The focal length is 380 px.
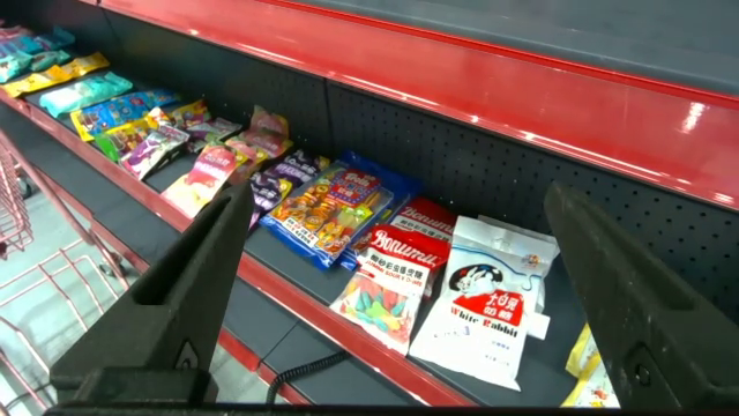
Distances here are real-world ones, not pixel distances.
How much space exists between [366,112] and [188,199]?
37.3 centimetres

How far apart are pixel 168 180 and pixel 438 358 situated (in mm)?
631

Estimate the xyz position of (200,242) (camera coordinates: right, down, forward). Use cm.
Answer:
(-4.4, 0.8, 9.7)

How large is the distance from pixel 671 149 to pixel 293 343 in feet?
2.954

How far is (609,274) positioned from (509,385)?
1.445 feet

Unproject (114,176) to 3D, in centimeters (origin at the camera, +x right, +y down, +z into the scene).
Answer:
(-55.4, -7.2, 82.3)

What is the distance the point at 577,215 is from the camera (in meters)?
0.107

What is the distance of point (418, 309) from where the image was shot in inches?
20.96

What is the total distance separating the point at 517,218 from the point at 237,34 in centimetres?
50.5

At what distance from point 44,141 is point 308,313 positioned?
1.536 metres

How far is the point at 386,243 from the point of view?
1.933 feet

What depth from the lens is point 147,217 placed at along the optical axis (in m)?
1.219

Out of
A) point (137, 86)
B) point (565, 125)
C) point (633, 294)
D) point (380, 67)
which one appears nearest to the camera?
point (633, 294)

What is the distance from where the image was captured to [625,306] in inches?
3.33

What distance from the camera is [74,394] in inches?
2.52

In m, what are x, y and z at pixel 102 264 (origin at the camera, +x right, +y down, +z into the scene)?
(-0.831, 0.169, 1.177)

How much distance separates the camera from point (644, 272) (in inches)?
3.43

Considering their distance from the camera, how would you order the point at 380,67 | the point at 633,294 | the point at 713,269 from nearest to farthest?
the point at 633,294
the point at 380,67
the point at 713,269

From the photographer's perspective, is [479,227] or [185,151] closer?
[479,227]

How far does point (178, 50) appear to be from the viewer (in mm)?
954

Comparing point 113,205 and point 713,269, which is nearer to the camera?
point 713,269

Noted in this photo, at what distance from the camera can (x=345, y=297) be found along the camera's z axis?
0.556 meters

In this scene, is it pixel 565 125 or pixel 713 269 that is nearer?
pixel 565 125
